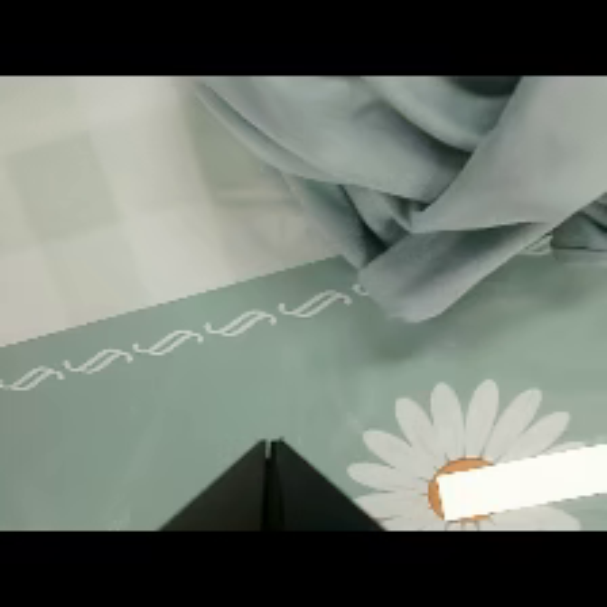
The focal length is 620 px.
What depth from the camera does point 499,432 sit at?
1.069 ft

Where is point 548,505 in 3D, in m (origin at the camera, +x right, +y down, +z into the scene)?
(0.155, 0.092, 0.339)

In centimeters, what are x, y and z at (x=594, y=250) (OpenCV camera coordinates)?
(15.6, -4.1, 29.3)

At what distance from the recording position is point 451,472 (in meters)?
0.33

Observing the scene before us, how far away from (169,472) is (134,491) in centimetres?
2.3

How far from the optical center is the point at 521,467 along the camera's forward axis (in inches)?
13.09

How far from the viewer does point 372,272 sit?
0.29 m

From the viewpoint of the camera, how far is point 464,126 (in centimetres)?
26.6

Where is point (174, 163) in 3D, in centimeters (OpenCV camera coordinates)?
(-4.0, -7.9, 28.3)

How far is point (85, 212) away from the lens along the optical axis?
28.9cm

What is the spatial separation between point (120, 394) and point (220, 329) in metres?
0.06

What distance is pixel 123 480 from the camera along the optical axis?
13.16 inches

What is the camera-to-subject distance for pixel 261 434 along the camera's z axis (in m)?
0.33

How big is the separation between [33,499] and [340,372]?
0.18 metres

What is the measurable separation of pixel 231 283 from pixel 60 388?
10.5 cm

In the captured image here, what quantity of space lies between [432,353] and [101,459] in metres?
0.18

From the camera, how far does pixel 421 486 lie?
336 millimetres

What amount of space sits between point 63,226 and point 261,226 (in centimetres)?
9.3
